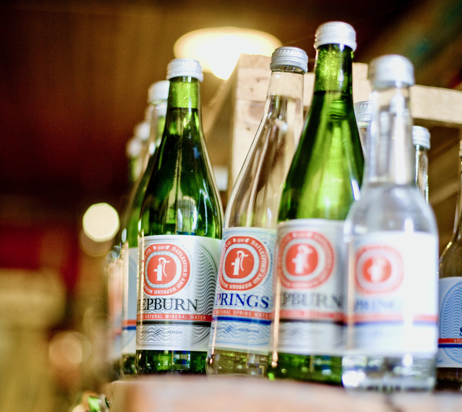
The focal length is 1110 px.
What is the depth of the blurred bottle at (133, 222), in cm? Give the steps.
Endpoints: (159, 81), (123, 372)
Real size ≈ 30.1 cm
Size in pixels = √((159 - 123)² + (372 - 81)²) = 293 px
Distance = focal length · real size / size in pixels = 1110 · 30.1 / 293 = 114.0 cm
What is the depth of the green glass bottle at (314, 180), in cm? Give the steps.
Endpoints: (339, 22), (300, 381)
Real size ≈ 24.0 cm
Size in pixels = √((339 - 300)² + (381 - 22)²) = 361 px
Distance = focal length · real size / size in pixels = 1110 · 24.0 / 361 = 73.8 cm
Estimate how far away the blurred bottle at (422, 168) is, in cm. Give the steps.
Endpoints: (426, 128), (426, 201)
Real size ≈ 6.1 cm
Size in pixels = 201 - 128 = 73 px
Distance = focal length · real size / size in pixels = 1110 · 6.1 / 73 = 92.8 cm
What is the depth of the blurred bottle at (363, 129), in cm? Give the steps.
Endpoints: (365, 101), (365, 158)
Real size ≈ 4.7 cm
Size in pixels = 158 - 101 = 57 px
Distance = focal length · real size / size in pixels = 1110 · 4.7 / 57 = 91.5 cm
